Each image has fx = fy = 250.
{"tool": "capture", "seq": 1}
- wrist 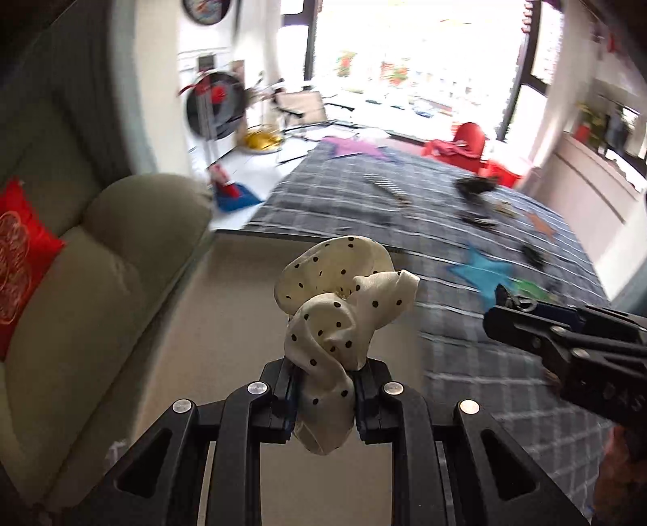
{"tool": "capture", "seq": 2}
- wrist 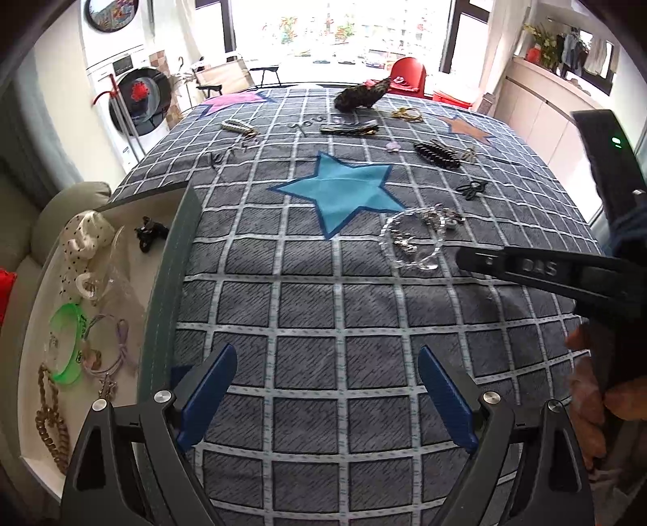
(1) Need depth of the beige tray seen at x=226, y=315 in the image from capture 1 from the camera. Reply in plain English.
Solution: 8.4 inches.
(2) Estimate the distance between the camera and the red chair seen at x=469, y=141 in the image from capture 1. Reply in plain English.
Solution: Estimated at 56.5 inches.
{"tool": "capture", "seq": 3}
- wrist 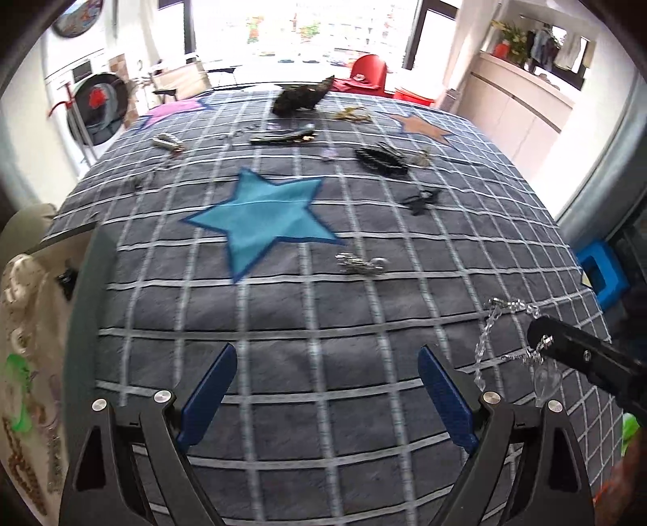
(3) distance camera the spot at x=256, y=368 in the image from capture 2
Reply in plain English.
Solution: I'd say 5.5 inches.
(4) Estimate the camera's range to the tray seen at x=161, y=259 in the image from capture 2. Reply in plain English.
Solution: That's 5.5 inches.
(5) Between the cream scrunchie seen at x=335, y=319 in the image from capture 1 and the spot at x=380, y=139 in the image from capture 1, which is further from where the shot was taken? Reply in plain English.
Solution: The spot at x=380, y=139 in the image from capture 1 sits farther back.
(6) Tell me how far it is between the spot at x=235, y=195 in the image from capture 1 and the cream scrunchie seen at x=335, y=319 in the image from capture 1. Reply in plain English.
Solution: Approximately 50.5 inches.
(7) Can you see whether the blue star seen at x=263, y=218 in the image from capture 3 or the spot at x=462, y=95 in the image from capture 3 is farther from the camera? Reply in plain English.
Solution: Farther: the spot at x=462, y=95 in the image from capture 3
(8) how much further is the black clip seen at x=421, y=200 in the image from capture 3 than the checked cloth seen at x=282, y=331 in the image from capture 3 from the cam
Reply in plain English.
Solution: 3.2 inches farther.
